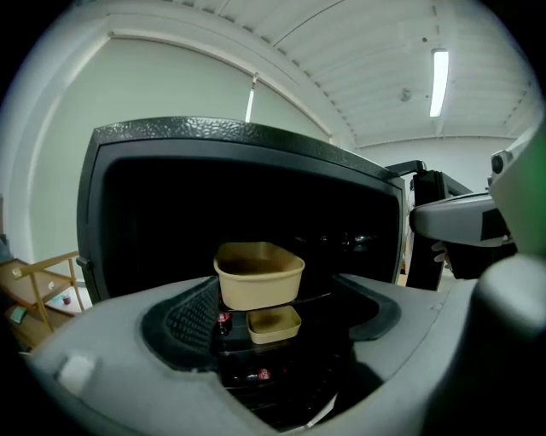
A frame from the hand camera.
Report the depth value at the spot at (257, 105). Maybe 109.4 centimeters.
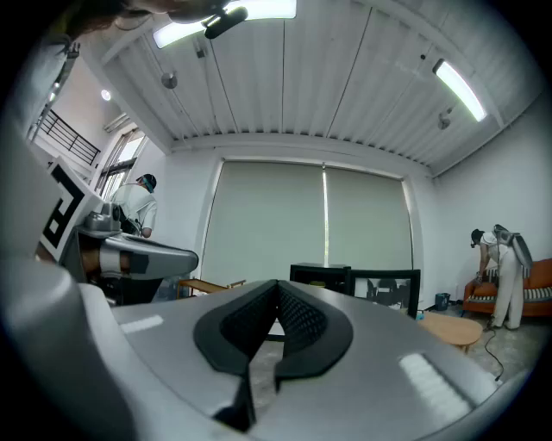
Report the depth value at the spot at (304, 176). Maybe 198.8 centimeters.
